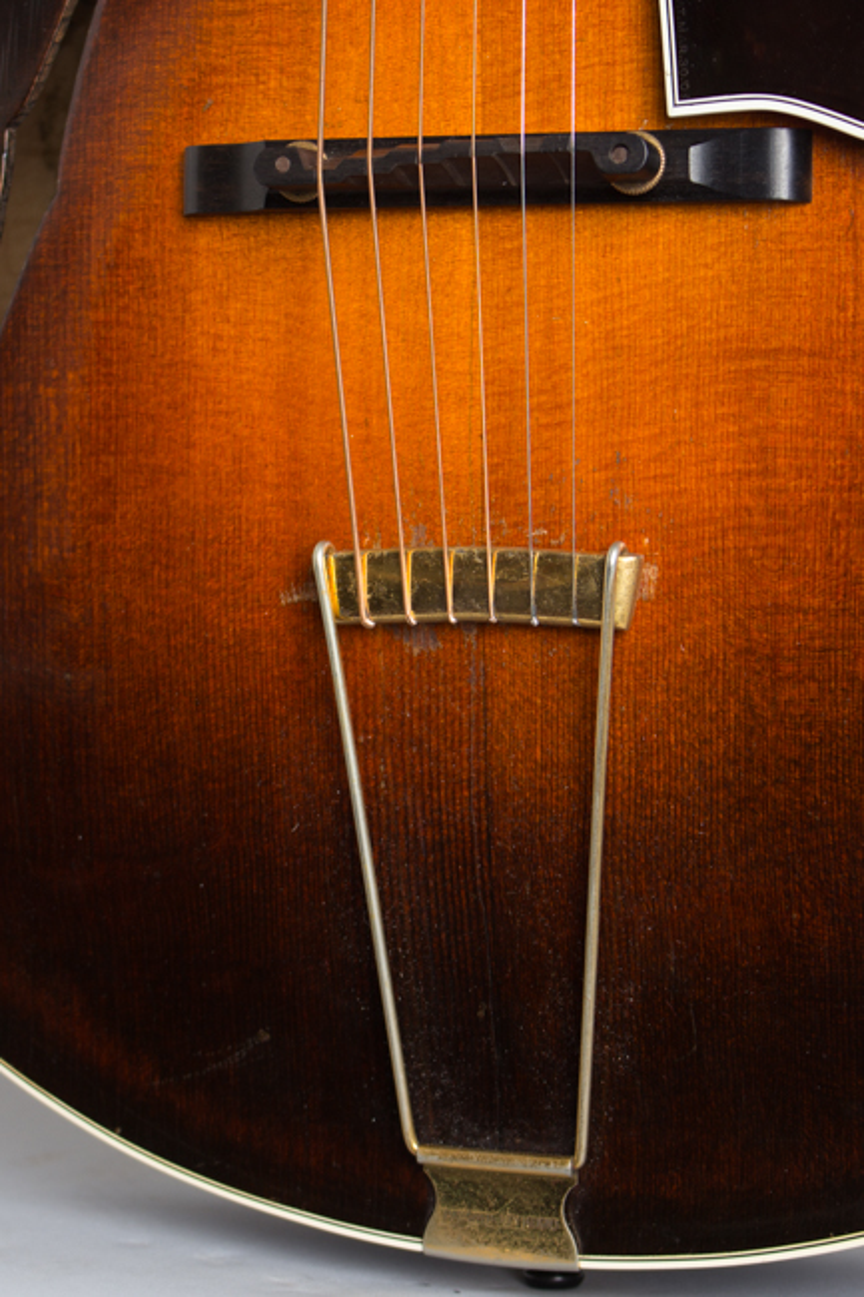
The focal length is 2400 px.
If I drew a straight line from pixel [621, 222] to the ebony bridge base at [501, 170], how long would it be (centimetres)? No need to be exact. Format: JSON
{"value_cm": 3}
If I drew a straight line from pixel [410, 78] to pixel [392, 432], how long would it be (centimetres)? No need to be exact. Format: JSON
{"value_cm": 8}
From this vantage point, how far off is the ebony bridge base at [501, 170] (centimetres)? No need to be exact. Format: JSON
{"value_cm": 55}
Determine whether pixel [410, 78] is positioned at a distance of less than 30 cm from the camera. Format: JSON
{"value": false}
